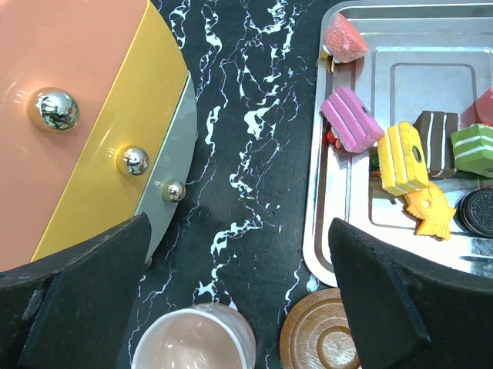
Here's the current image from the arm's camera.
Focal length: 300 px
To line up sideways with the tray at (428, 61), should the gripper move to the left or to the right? right
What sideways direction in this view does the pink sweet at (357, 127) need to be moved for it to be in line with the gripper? left
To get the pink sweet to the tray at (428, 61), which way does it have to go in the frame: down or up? up
